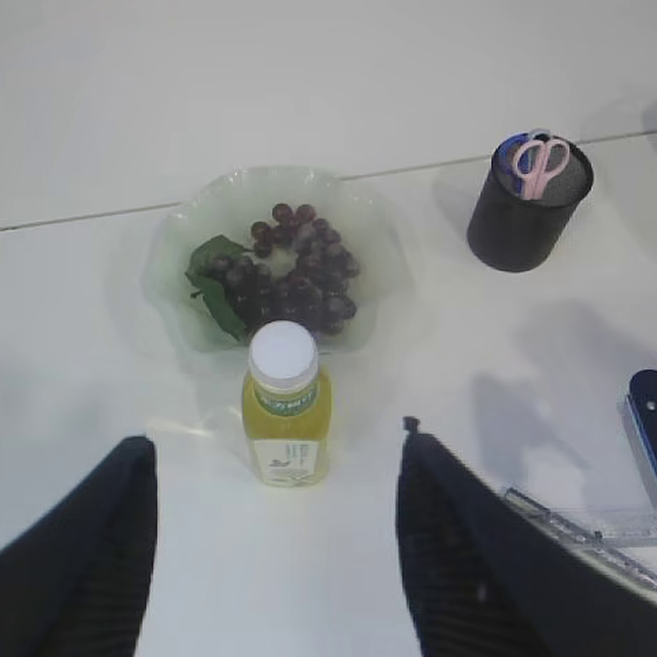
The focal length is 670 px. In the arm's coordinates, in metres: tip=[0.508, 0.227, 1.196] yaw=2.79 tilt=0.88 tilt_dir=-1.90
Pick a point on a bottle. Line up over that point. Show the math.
Bottle: at (288, 390)
Spot straight below the gripper: (287, 640)
Offset right in the image ≈ 0.003 m
Offset up in the image ≈ 0.119 m
Image right, in the arm's axes = (cos(yaw), sin(yaw)) = (cos(2.79), sin(2.79)) = (-0.939, 0.344)
Image up, in the arm's axes = (-sin(yaw), cos(yaw)) = (-0.344, -0.939)
Move = offset right × image right + offset up × image up = 0.003 × (-0.939, 0.344) + 0.119 × (-0.344, -0.939) = (-0.044, -0.111) m
New position = tip + move = (0.508, 0.227) + (-0.044, -0.111) = (0.464, 0.116) m
Distance to move = √((-0.044)² + (-0.111)²) = 0.119 m
Lined up before the move (within 0.02 m)? 0.119 ≥ 0.02, so no
